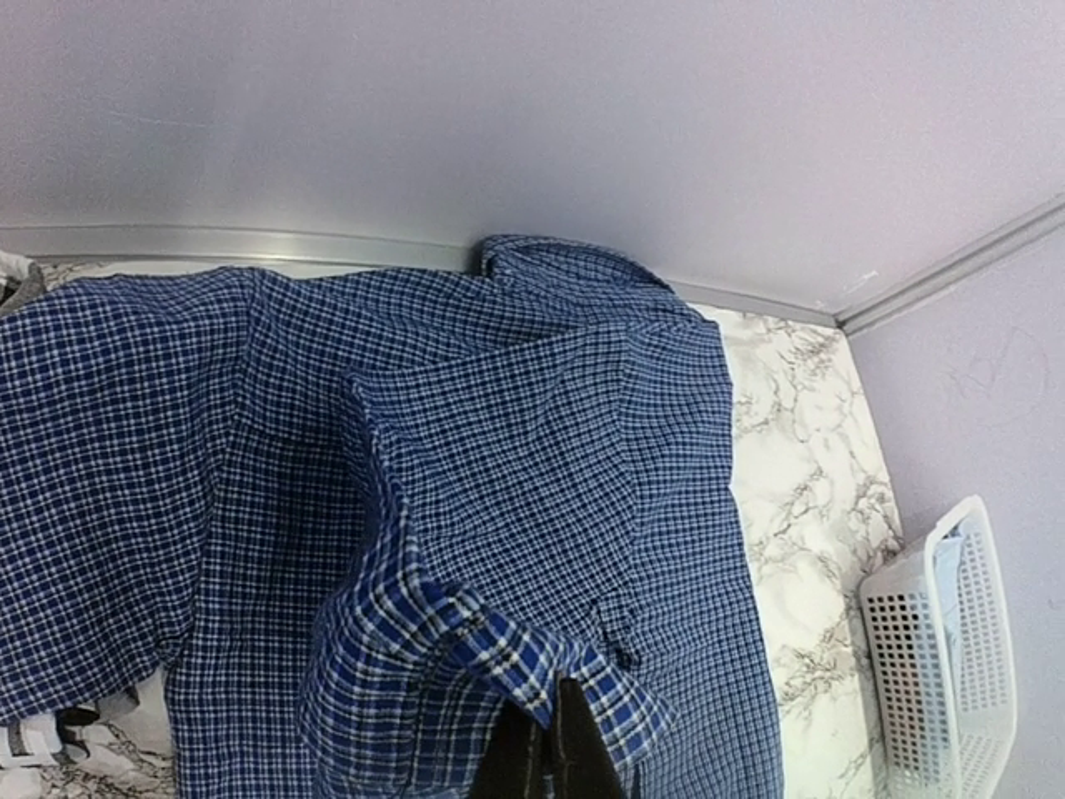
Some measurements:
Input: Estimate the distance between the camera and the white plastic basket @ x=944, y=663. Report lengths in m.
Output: 0.385 m
